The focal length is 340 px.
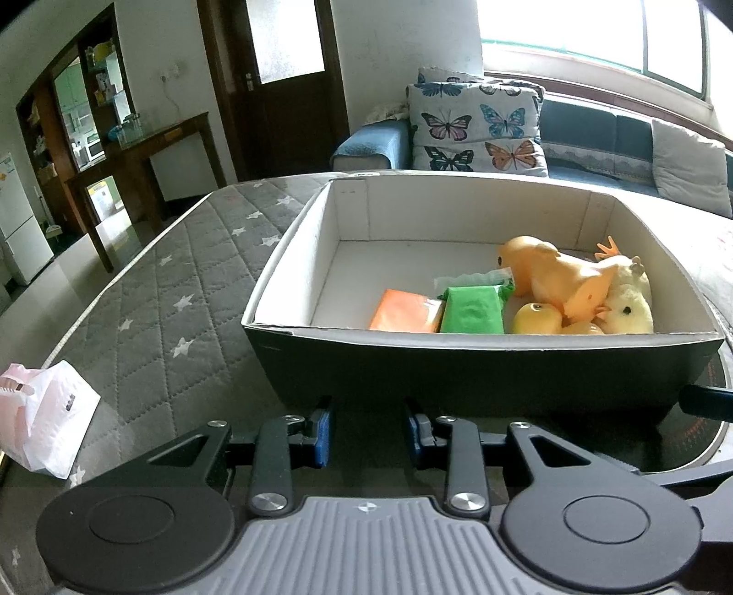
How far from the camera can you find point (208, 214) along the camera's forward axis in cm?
47.7

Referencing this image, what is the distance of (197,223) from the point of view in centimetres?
46.0

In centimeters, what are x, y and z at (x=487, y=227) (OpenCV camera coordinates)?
(11.0, -8.8, 29.6)

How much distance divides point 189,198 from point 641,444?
9.392 ft

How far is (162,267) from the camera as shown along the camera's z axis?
0.375 meters

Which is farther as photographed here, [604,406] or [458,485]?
[604,406]

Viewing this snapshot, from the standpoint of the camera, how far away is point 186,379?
233 mm

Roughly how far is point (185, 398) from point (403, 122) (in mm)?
1536

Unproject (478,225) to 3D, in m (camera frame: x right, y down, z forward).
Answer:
(0.101, -0.090, 0.296)

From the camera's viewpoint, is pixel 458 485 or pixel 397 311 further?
pixel 397 311

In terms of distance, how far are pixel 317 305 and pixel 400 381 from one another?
12.3cm

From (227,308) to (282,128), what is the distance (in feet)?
7.165

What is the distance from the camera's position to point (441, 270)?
0.927 feet

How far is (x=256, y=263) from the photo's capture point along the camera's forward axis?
0.340m

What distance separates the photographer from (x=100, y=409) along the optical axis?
0.707 ft

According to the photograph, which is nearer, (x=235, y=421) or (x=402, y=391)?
(x=402, y=391)

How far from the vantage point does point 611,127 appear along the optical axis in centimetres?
121.4
